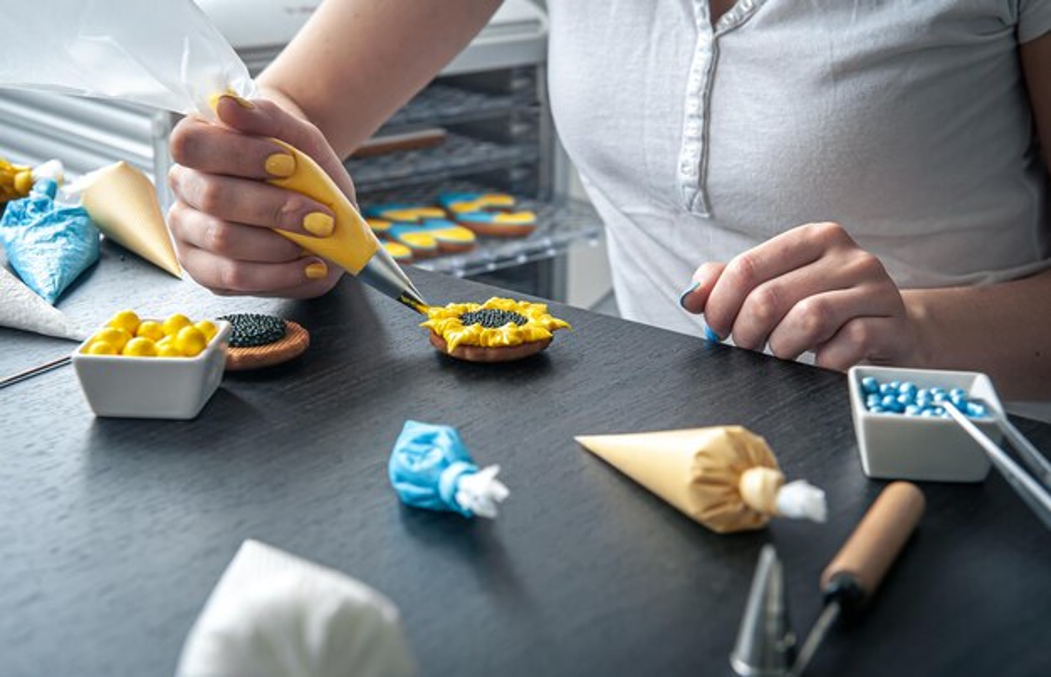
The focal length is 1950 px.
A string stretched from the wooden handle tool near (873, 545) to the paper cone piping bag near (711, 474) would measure 0.070 m.
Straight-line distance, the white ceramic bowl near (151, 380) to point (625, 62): 0.463 m.
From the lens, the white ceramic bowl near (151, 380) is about 0.854 m away.
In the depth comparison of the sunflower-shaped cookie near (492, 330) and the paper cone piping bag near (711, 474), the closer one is the paper cone piping bag.
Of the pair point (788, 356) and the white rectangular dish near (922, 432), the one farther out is point (788, 356).
